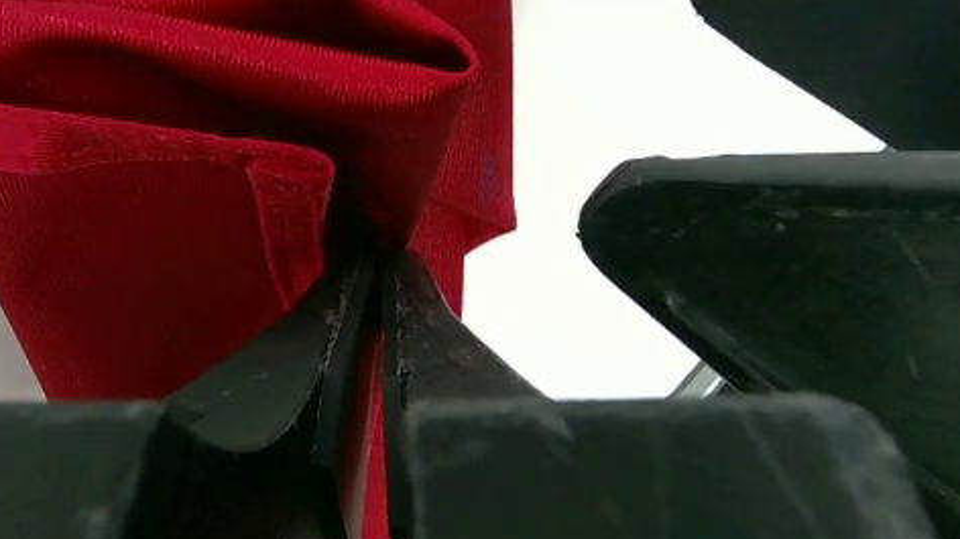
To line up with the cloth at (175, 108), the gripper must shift left.
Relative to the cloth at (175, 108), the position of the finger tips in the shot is lower.
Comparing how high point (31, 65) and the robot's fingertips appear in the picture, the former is higher.
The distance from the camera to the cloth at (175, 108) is 4.2 inches.
